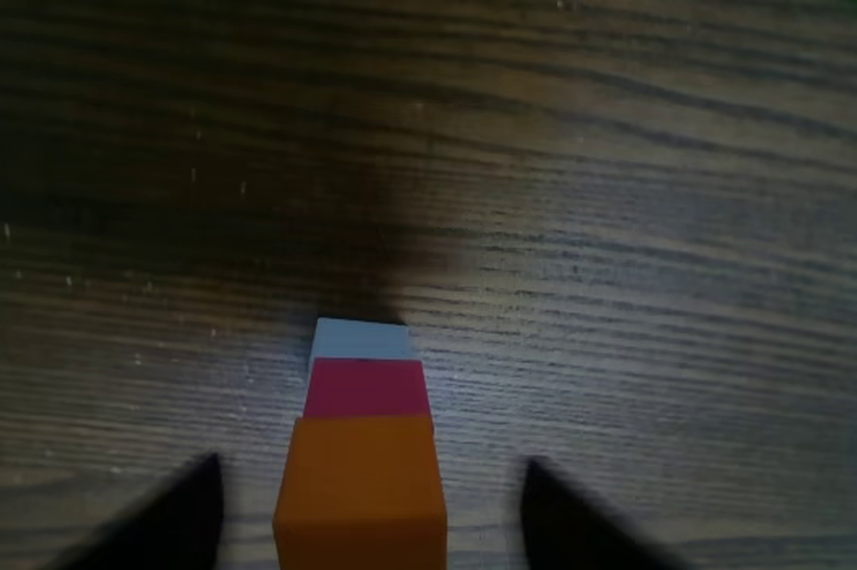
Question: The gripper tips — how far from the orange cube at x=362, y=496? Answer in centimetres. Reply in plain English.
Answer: Close to 2 cm.

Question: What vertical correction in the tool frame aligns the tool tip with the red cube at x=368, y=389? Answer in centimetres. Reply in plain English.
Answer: 1 cm up.

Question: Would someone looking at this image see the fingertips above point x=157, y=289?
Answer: No.

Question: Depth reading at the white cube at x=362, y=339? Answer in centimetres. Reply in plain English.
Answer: Looks like 14 cm.

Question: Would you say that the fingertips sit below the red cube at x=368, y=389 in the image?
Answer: Yes.

